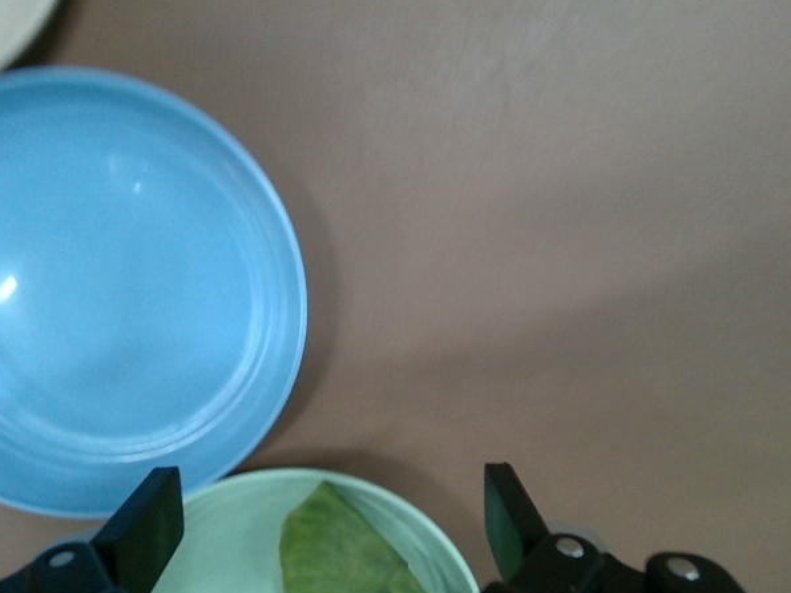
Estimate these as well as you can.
The lettuce @ <339, 556> lies ahead of the gripper tips, along the gripper axis, by 8 cm.
Viewed through the wrist-mounted camera, the lettuce @ <339, 556> is displaced vertically from the gripper's boresight by 8 cm down.
